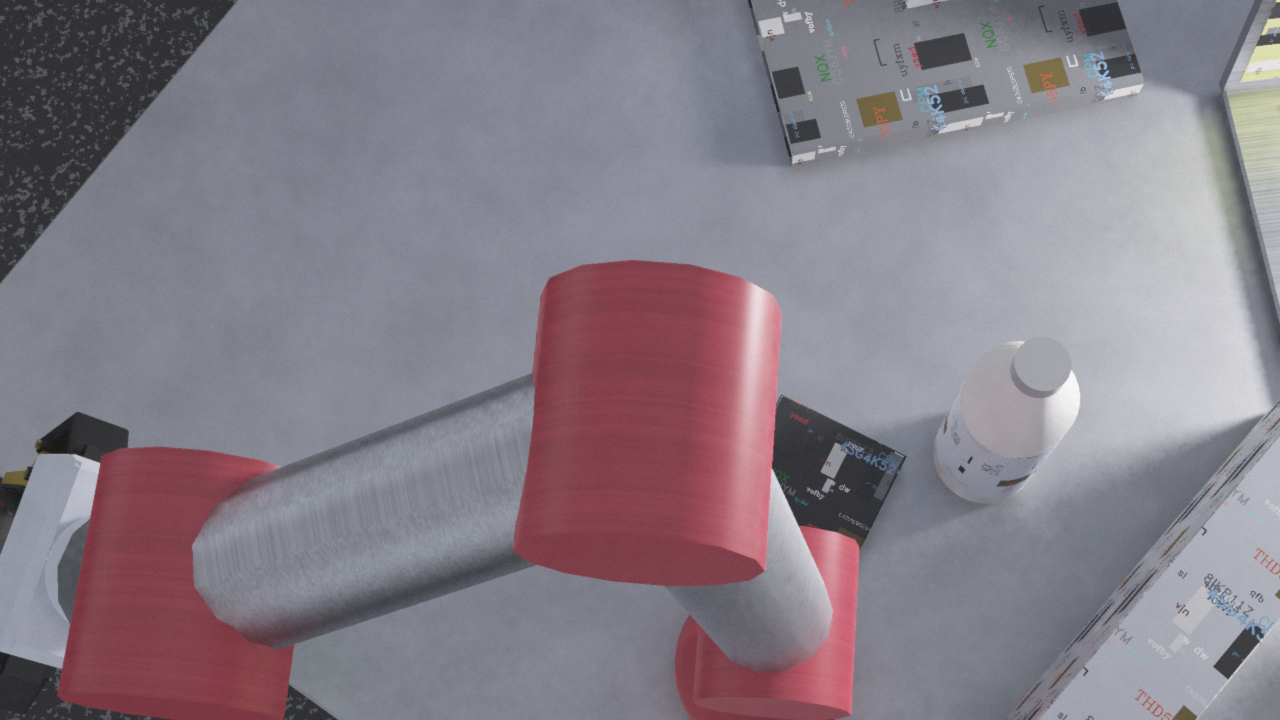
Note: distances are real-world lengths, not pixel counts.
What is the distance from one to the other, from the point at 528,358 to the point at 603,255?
0.279ft

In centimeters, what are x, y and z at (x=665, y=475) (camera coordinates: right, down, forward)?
(0.8, 3.4, 52.1)

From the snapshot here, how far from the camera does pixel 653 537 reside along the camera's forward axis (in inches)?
20.36

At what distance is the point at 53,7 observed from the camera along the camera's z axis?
1948 mm

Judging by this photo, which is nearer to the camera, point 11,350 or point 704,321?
point 704,321

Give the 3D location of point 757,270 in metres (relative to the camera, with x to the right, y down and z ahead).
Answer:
(0.076, -0.058, 1.137)

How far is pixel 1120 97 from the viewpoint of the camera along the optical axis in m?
1.167

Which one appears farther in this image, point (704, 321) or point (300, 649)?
point (300, 649)

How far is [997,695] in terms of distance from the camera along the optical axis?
3.448 feet

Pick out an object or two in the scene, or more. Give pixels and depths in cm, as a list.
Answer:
- box (830, 471): 106.7 cm

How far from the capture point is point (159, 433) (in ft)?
3.645

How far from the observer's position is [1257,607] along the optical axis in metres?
0.873

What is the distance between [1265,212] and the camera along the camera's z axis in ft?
3.709

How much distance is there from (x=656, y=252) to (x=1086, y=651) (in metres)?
0.390

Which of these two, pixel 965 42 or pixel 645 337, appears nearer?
pixel 645 337

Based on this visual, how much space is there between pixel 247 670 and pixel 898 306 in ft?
2.038

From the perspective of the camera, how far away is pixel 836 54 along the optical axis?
1.162 meters

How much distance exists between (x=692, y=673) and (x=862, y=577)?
0.127 m
